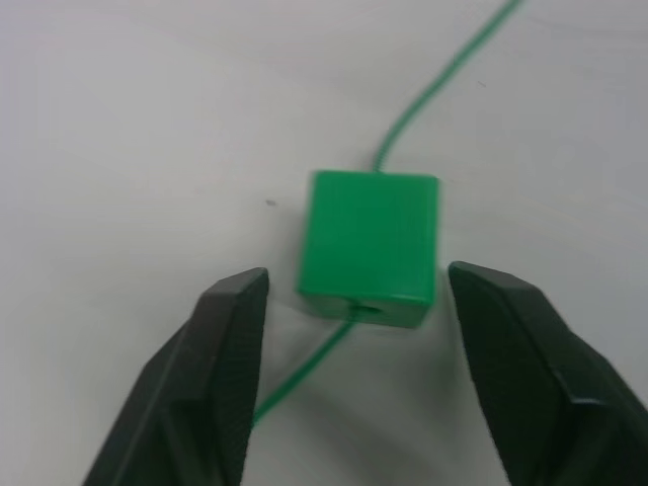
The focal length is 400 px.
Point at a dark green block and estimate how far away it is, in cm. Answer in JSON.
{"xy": [371, 246], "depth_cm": 8.5}
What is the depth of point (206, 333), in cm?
6.5
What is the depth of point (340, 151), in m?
0.119
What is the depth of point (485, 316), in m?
0.076
